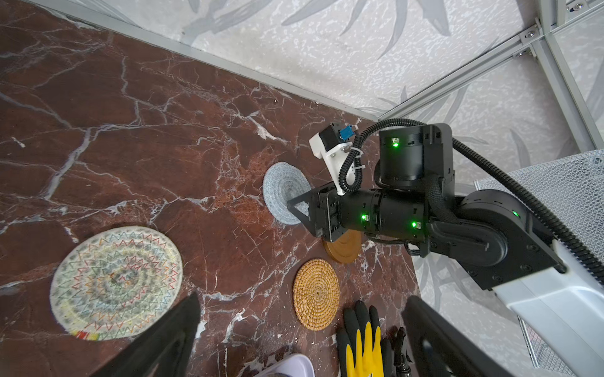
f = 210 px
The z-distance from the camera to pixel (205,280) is 27.5 centimetres.
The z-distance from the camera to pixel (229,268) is 29.6 centimetres.
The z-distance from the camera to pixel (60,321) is 19.1 centimetres.
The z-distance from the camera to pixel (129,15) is 30.5 centimetres.
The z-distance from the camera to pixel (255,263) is 32.2 centimetres.
